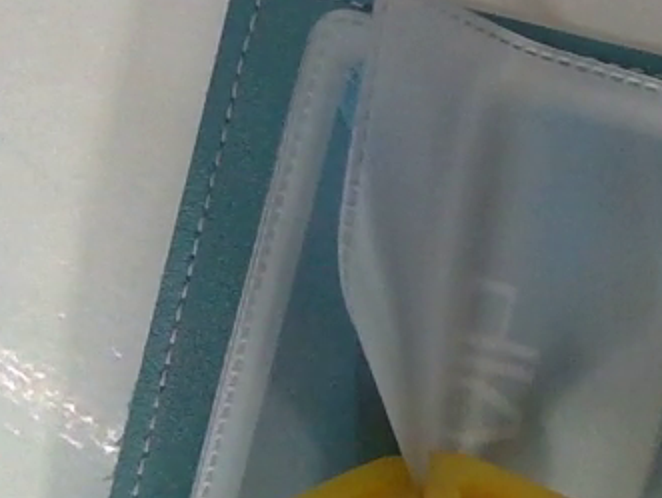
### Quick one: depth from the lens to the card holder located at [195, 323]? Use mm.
107 millimetres.

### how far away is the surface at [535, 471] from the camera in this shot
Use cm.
9.9 centimetres.

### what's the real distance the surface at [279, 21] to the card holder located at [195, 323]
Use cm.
4.1 centimetres.

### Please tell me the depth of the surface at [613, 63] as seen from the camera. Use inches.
3.9 inches.

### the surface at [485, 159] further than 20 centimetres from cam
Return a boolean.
False

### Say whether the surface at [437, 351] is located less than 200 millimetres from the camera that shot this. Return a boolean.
True

